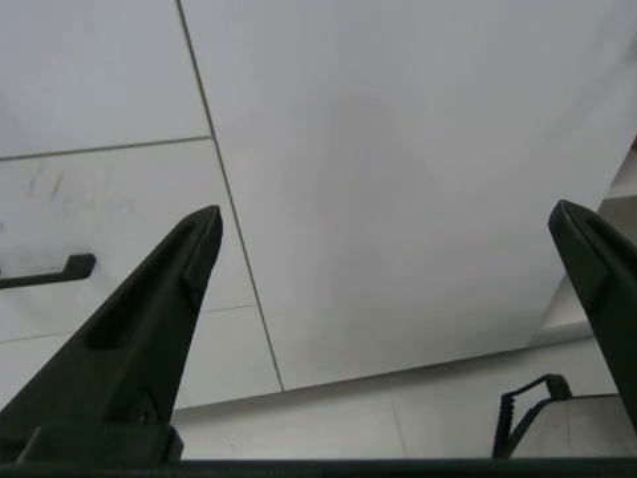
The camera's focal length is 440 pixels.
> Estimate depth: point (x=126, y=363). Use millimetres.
around 79 mm
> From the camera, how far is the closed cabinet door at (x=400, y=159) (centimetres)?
around 36.8 cm
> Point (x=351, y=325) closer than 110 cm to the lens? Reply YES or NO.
YES
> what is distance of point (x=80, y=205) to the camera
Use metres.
around 0.365 m
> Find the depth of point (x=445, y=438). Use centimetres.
around 66.1 cm
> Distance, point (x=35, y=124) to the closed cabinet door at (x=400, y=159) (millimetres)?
around 267 mm
